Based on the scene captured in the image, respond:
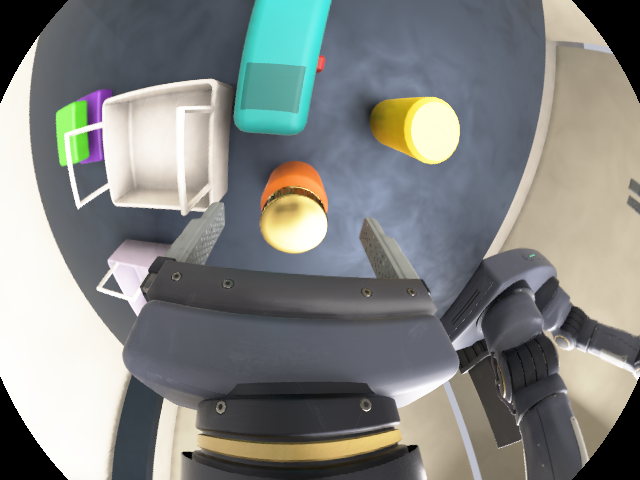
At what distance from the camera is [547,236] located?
1.019 meters

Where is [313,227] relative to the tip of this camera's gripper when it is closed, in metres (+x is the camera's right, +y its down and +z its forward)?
(0.016, 0.007, -0.011)

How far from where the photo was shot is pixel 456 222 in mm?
272

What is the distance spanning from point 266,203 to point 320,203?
0.039 meters

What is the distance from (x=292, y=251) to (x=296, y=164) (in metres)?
0.086

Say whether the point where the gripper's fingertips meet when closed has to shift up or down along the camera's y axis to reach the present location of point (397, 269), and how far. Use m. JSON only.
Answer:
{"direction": "down", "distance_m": 0.032}

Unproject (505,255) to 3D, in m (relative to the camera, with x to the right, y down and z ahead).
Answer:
(0.412, 0.034, 0.337)

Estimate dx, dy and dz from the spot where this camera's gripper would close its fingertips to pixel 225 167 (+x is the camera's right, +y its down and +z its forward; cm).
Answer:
(-7.6, -5.8, 2.8)

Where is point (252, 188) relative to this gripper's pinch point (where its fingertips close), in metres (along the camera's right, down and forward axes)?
(-0.055, -0.041, 0.057)

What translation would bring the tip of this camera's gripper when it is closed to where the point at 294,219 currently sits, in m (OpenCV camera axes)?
(0.002, 0.001, -0.016)

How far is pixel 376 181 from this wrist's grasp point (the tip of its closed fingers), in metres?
0.120

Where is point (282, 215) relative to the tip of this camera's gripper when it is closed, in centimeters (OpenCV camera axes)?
(-0.6, -0.1, -1.9)

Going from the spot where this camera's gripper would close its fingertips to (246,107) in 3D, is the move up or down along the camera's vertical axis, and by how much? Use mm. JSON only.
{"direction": "up", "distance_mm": 74}

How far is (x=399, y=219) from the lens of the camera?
0.260 meters

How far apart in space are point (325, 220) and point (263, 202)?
56 millimetres

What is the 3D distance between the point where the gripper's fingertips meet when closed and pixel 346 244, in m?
0.127

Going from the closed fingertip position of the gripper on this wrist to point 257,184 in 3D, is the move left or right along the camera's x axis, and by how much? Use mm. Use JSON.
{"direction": "left", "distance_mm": 48}

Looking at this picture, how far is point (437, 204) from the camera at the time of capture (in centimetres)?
25.2

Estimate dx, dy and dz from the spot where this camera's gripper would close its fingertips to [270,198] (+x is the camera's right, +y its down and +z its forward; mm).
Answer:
(-15, -14, -18)

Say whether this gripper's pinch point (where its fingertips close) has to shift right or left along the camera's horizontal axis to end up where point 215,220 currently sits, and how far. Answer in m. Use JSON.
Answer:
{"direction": "left", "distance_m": 0.051}
